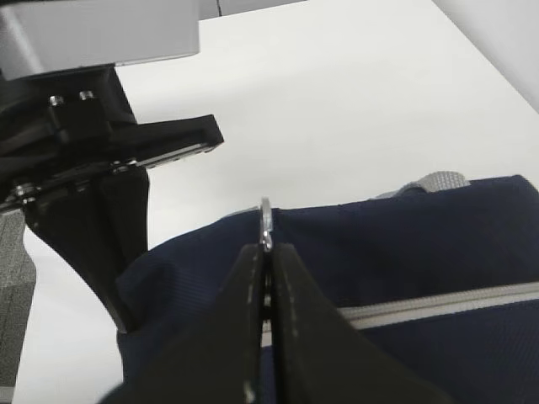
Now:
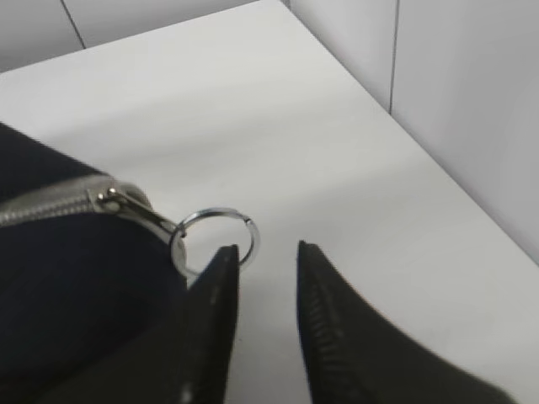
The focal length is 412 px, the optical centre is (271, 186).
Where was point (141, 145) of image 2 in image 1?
[318, 130]
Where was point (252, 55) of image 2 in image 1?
[404, 48]
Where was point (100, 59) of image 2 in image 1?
[246, 27]
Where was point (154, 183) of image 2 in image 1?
[343, 172]
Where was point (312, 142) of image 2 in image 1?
[487, 154]
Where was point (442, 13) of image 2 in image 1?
out of view
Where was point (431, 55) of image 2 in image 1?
out of view
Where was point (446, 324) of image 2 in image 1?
out of view
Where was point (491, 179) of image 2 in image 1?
out of view
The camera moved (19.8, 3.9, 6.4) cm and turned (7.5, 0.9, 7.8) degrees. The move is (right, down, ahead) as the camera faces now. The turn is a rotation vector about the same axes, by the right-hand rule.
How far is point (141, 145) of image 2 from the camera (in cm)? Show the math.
In image 1: (318, 130)
Lens distortion: small
With the camera's turn undone = (318, 130) rotated by (-7.5, -0.9, -7.8) degrees = (307, 179)
Disparity in x = 307 - 141 = 166 px
Pixels from centre = 307 - 271 = 36 px
Depth = (focal length · move right - pixels from centre · move ahead) / disparity = (412 · 19.8 - 36 · 6.4) / 166 = (8157.6 - 230.4) / 166 = 7927.2 / 166 = 47.8 cm
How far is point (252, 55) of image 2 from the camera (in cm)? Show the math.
In image 1: (404, 48)
Lens distortion: small
With the camera's turn undone = (404, 48) rotated by (-7.5, -0.9, -7.8) degrees = (377, 91)
Disparity in x = 377 - 252 = 125 px
Pixels from centre = 377 - 271 = 106 px
Depth = (focal length · move right - pixels from centre · move ahead) / disparity = (412 · 19.8 - 106 · 6.4) / 125 = (8157.6 - 678.4) / 125 = 7479.2 / 125 = 59.8 cm
